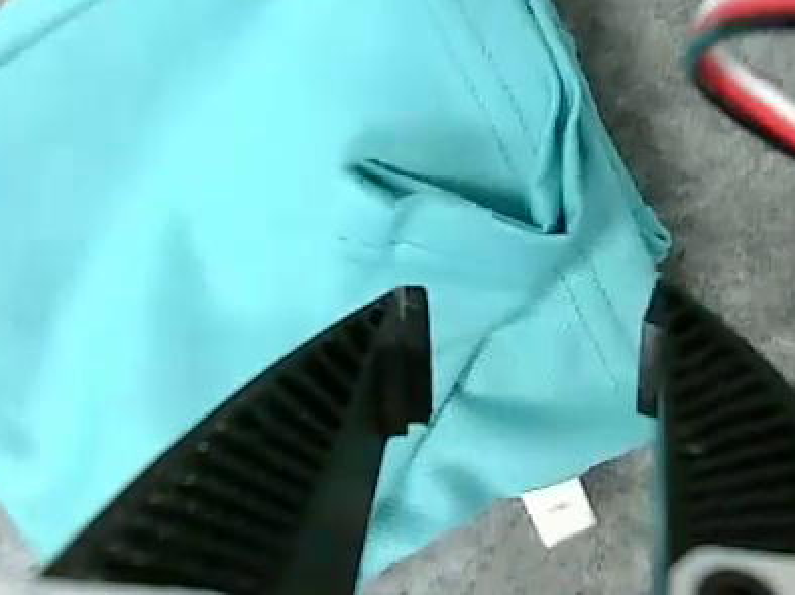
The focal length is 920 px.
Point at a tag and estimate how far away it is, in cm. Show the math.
Position in the image: (555, 517)
Edge pixels: (533, 522), (588, 496)
Apparent span = sqrt((588 - 533)^2 + (522 - 496)^2) = 61 px
True span: about 1.5 cm
Depth = focal length * true span / apparent span = 920 * 1.5 / 61 = 22.6 cm
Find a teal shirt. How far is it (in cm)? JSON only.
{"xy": [249, 196], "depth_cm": 21.0}
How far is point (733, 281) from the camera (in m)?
0.209
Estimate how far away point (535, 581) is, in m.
0.223
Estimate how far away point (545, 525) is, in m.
0.220
